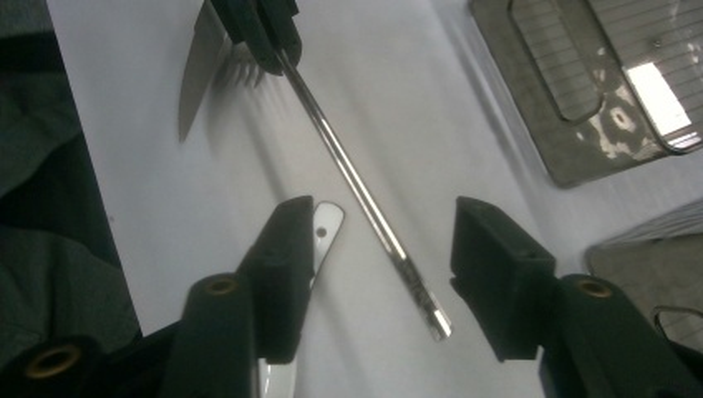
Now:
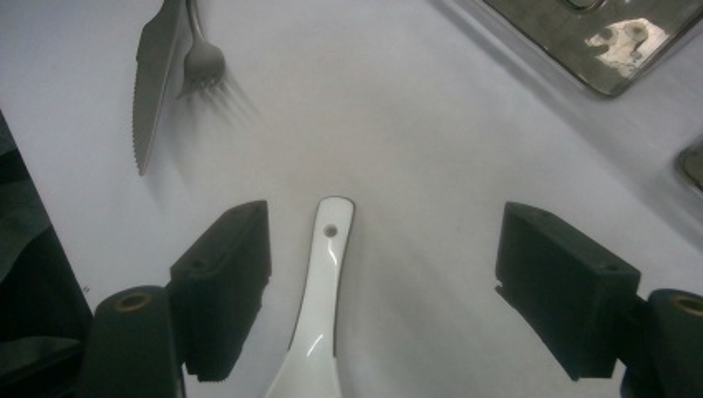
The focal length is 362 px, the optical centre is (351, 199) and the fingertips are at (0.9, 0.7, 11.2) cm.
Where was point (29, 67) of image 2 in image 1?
out of view
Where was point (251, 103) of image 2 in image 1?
[283, 98]
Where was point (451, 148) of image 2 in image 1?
[432, 189]
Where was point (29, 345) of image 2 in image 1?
[40, 237]
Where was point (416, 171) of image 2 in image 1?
[400, 200]
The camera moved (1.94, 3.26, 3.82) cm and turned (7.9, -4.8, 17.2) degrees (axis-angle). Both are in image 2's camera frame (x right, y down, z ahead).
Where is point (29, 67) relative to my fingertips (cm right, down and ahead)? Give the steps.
In image 1: out of view, so can't triangulate
Depth by eye ≈ 21.3 cm
Right of the camera ≈ -19.1 cm
Down from the camera ≈ -7.8 cm
From the fingertips = (right, down, depth) − fingertips = (-19.1, -7.8, 21.3) − (0.9, 0.7, 11.2) = (-20.0, -8.5, 10.1) cm
Between the fingers? no
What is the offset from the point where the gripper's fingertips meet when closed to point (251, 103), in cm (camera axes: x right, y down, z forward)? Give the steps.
In image 1: (283, 98)
Lens distortion: small
Without the rotation = (283, 98) rotated by (-7.9, 4.8, -17.2) degrees = (296, 169)
Shift in y = 169 − 103 = 66 px
Pixels from centre = 169 − 199 = -30 px
Depth = (focal length × move down − pixels from centre × move ahead) ÷ shift = (362 × 3.26 − (-30) × 3.82) ÷ 66 = (1180.12 − (-114.6)) ÷ 66 = 1294.72 ÷ 66 = 19.6 cm
Right of the camera = (x − centre x) × depth ÷ focal length = (251 − 351) × 19.6 ÷ 362 = -5.4 cm
Down from the camera = (y − centre y) × depth ÷ focal length = (103 − 199) × 19.6 ÷ 362 = -5.2 cm
From the fingertips = (right, down, depth) − fingertips = (-5.4, -5.2, 19.6) − (0.9, 0.7, 11.2) = (-6.3, -5.9, 8.4) cm
Between the fingers? no
